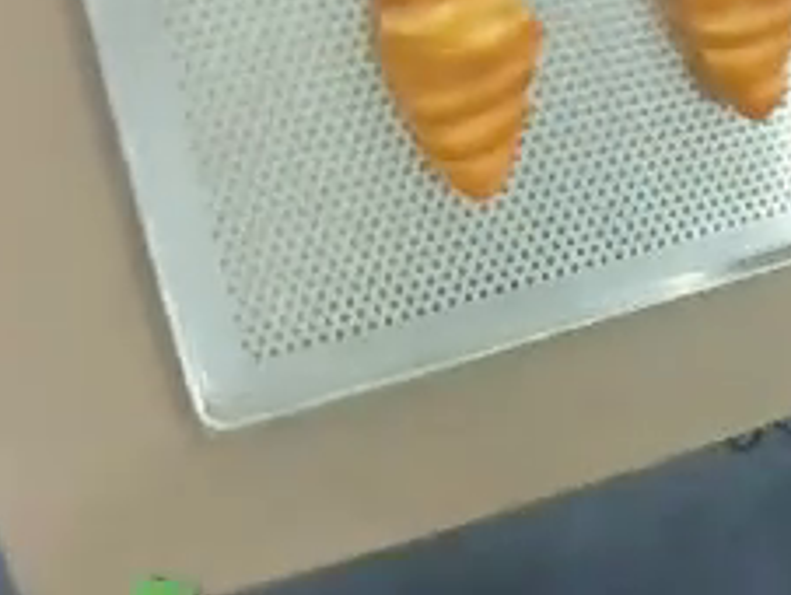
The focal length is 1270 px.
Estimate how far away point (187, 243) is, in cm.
55.4
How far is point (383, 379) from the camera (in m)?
0.592
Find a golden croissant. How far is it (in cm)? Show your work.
Position in the image: (456, 33)
Edges: (376, 40), (540, 40)
Apparent size = 540 - 376 = 164 px
Actual size: about 7.1 cm
Depth = focal length * actual size / apparent size = 1270 * 7.1 / 164 = 55.0 cm
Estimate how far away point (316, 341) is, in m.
0.589
